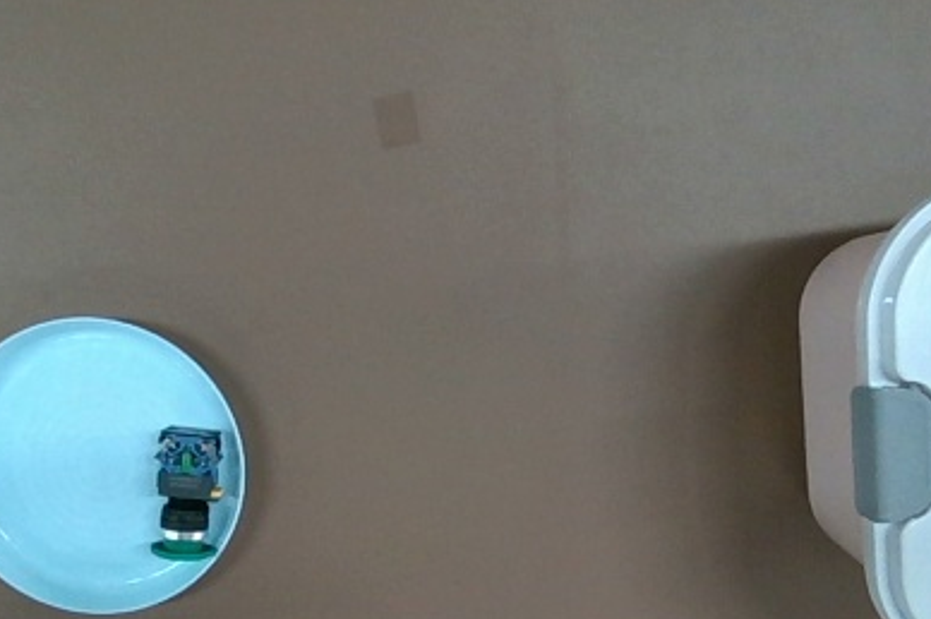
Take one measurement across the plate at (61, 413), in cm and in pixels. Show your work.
True size: about 18.3 cm
Edge pixels: (92, 320), (92, 613)
Apparent size = 613 - 320 = 293 px
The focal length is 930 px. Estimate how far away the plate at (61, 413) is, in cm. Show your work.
Distance = focal length * true size / apparent size = 930 * 18.3 / 293 = 58.1 cm
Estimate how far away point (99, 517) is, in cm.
58.8
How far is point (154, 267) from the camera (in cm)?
56.2
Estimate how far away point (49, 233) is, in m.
0.558
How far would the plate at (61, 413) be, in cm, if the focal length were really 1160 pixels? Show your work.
Distance = focal length * true size / apparent size = 1160 * 18.3 / 293 = 72.5 cm
